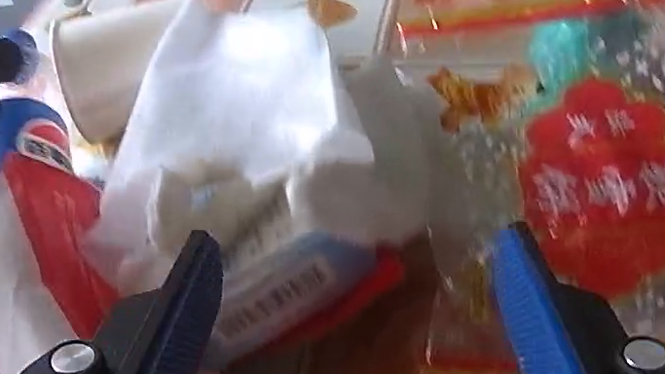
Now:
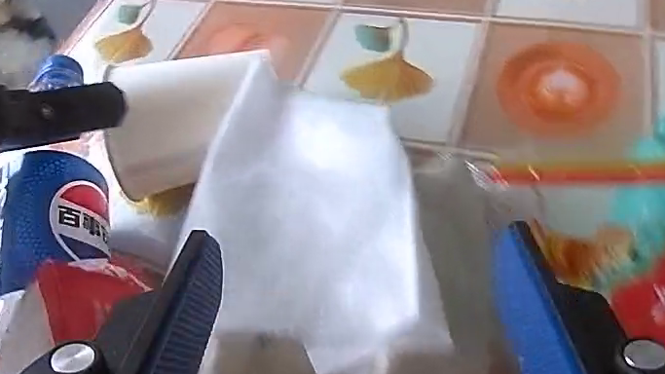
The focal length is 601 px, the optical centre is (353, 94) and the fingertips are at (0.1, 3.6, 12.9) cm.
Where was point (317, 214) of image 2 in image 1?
[245, 82]
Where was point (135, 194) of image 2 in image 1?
[91, 136]
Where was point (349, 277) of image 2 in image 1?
[276, 115]
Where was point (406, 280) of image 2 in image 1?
[329, 106]
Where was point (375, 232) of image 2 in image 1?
[298, 81]
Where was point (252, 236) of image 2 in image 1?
[189, 106]
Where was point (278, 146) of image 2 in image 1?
[210, 48]
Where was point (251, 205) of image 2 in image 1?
[186, 87]
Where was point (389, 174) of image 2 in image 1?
[309, 43]
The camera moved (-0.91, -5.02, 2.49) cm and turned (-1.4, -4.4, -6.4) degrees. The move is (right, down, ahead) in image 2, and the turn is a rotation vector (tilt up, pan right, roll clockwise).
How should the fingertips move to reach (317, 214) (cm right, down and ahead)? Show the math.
Match in image 1: (245, 82)
Lens distortion: small
Corrected for the turn = (245, 82) rotated by (1.4, 4.4, 6.4) degrees = (295, 58)
Disparity in y = 58 − 214 = -156 px
Pixels from centre = 58 − 94 = -36 px
Depth = (focal length × move down − pixels from centre × move ahead) ÷ disparity = (601 × (-5.02) − (-36) × 2.49) ÷ (-156) = (-3017.02 − (-89.64)) ÷ (-156) = -2927.38 ÷ (-156) = 18.8 cm
Right of the camera = (x − centre x) × depth ÷ focal length = (317 − 353) × 18.8 ÷ 601 = -1.1 cm
Down from the camera = (y − centre y) × depth ÷ focal length = (214 − 94) × 18.8 ÷ 601 = 3.8 cm
From the fingertips = (right, down, depth) − fingertips = (-1.1, 3.8, 18.8) − (0.1, 3.6, 12.9) = (-1.2, 0.2, 5.9) cm
Is that point where the fingertips would close? no
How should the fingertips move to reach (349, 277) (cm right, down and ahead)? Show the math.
Match in image 1: (276, 115)
Lens distortion: small
Corrected for the turn = (276, 115) rotated by (1.4, 4.4, 6.4) degrees = (321, 94)
Disparity in y = 94 − 277 = -183 px
Pixels from centre = 94 − 94 = 0 px
Depth = (focal length × move down − pixels from centre × move ahead) ÷ disparity = (601 × (-5.02) − 0 × 2.49) ÷ (-183) = (-3017.02 − 0) ÷ (-183) = -3017.02 ÷ (-183) = 16.5 cm
Right of the camera ≈ -0.1 cm
Down from the camera ≈ 5.2 cm
From the fingertips = (right, down, depth) − fingertips = (-0.1, 5.2, 16.5) − (0.1, 3.6, 12.9) = (-0.2, 1.6, 3.6) cm
Is that point where the fingertips would close? no
